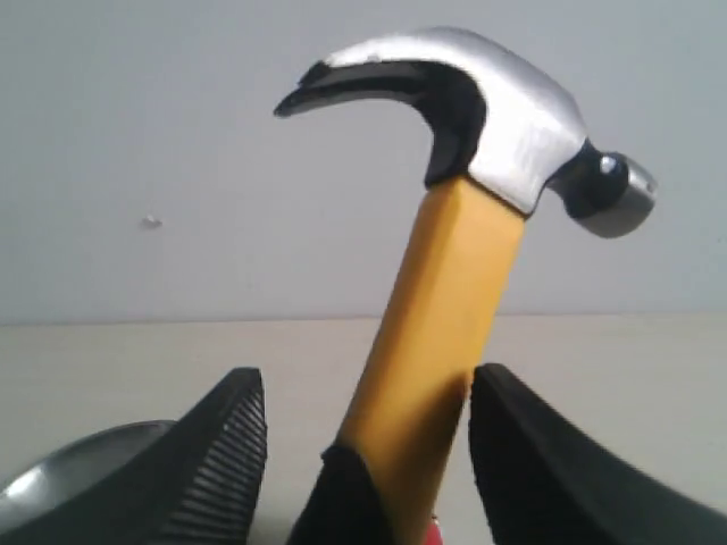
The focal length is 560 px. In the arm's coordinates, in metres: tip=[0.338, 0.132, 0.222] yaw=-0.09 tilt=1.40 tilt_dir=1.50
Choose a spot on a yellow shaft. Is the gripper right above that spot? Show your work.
Yellow shaft: at (443, 295)
Spot straight below the gripper: (369, 407)
Gap right in the picture ~ 0.017 m
Gap up in the picture ~ 0.007 m
Picture right, in the arm's axes = (cos(yaw), sin(yaw)) = (cos(-0.09), sin(-0.09)) = (0.996, -0.090)
Picture up, in the arm's axes = (-sin(yaw), cos(yaw)) = (0.090, 0.996)
Move = gap right * picture right + gap up * picture up = 0.017 * (0.996, -0.090) + 0.007 * (0.090, 0.996) = (0.018, 0.005) m
New position = tip + move = (0.338, 0.132) + (0.018, 0.005) = (0.356, 0.137) m
Length of the move = sqrt(0.018**2 + 0.005**2) = 0.019 m
Lined up (within 0.02 m)? 0.019 < 0.02, so yes
